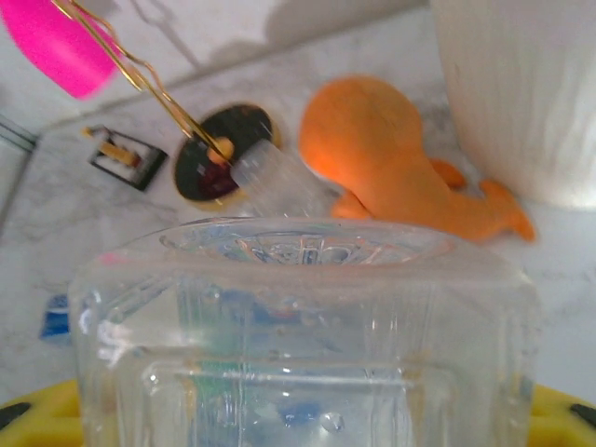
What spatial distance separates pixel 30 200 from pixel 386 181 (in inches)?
25.41

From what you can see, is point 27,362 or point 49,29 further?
point 27,362

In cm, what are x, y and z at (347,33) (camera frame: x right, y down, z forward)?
(6.8, -26.2, 49.3)

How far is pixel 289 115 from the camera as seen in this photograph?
47.4 centimetres

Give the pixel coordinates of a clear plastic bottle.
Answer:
(307,326)

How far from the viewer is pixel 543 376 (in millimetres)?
265

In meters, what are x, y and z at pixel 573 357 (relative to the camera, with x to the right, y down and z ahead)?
(0.199, 0.094, 0.263)

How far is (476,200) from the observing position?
30.9 centimetres

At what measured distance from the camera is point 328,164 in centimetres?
33.3

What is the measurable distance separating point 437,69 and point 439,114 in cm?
6.4

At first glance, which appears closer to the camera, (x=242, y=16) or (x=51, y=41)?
(x=51, y=41)

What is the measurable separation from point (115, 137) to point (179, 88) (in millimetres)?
131

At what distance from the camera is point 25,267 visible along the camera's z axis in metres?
0.572

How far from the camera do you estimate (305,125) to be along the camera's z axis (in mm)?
349

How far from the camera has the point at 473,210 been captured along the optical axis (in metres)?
0.304

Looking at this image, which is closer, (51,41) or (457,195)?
(457,195)

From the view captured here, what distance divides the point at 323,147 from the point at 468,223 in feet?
0.459

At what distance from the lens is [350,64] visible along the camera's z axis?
466mm
